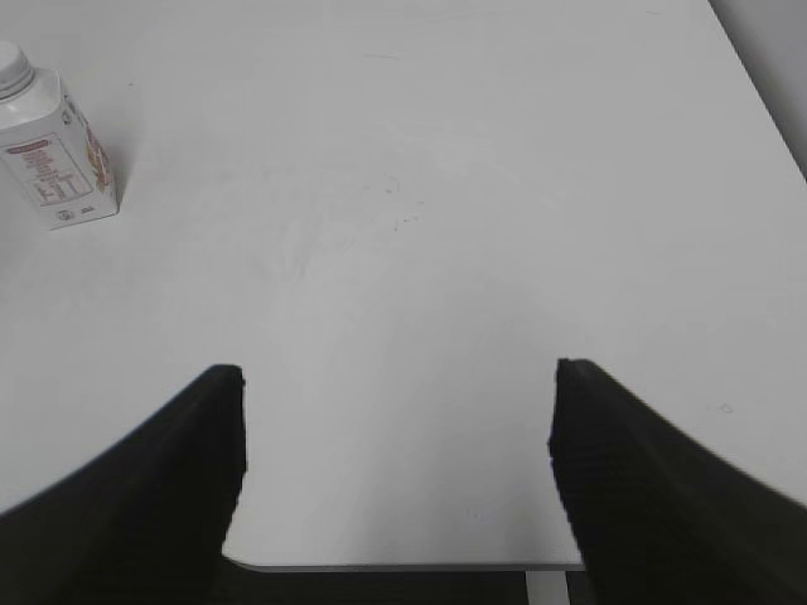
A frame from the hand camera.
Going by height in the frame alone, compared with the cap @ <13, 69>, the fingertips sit lower.
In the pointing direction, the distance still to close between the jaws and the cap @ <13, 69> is 0.29 m.
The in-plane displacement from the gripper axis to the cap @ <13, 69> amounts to 0.22 m left and 0.03 m up.
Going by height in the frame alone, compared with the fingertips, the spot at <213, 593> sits lower.
